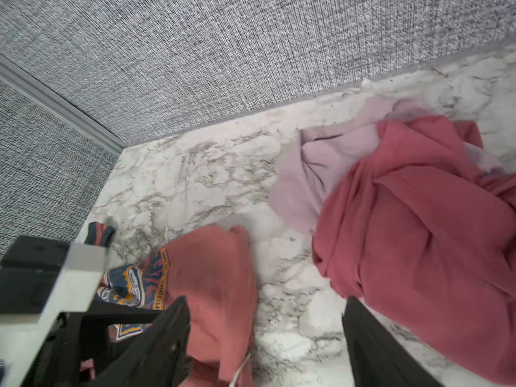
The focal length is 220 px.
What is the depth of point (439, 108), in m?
0.32
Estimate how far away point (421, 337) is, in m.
0.20
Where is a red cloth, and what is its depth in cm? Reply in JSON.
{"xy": [456, 247], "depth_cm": 18.3}
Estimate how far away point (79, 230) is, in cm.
66.5
